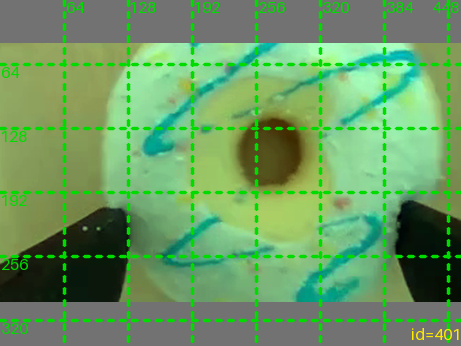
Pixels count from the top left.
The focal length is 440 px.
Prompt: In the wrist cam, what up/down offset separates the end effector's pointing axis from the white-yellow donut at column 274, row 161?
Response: Up 0.6 inches.

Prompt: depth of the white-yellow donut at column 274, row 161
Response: Approximately 4.2 inches.

